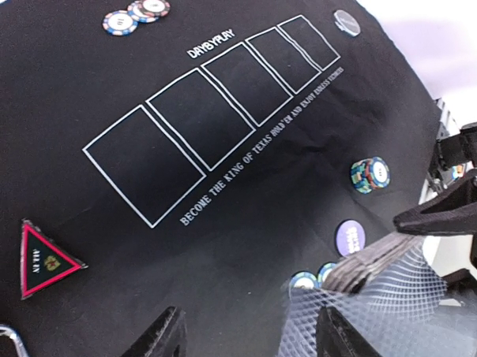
The TCP must translate sideways to align with the purple round button, by 120mm right.
The sideways correction needed to align the end effector with the red-outlined black triangle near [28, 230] is 180mm left.
The forward offset of the purple round button from the gripper's fingertips along the tool axis is 189mm.
Along the tool axis, the red-outlined black triangle sits beyond the tool tip by 69mm.
